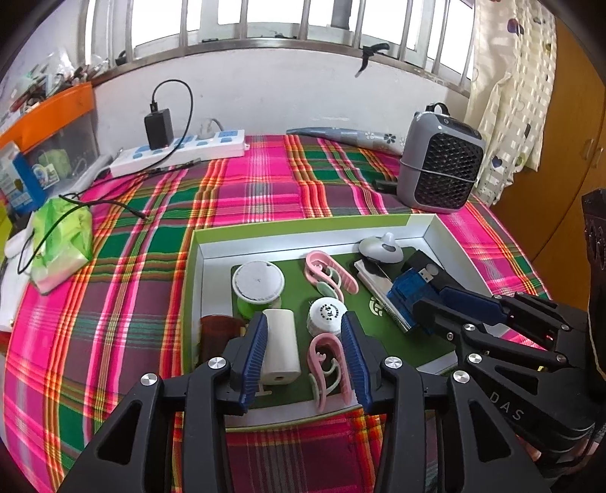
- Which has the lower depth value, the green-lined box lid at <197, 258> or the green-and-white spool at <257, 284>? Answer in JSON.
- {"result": "green-and-white spool"}
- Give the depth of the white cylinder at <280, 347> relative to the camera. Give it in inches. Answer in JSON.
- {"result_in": 4.7}
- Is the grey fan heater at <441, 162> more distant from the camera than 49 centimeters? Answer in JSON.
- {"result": false}
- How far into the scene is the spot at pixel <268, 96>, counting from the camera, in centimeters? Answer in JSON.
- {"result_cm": 45.1}
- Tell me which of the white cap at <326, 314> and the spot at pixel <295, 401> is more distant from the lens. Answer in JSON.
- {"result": "white cap at <326, 314>"}
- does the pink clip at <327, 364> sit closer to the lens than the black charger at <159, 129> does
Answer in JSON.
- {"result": true}
